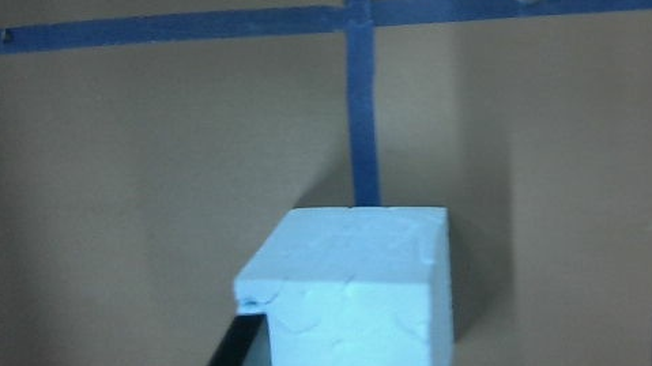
range to the resting block @ <349, 285> from gripper tips - 4.0 centimetres
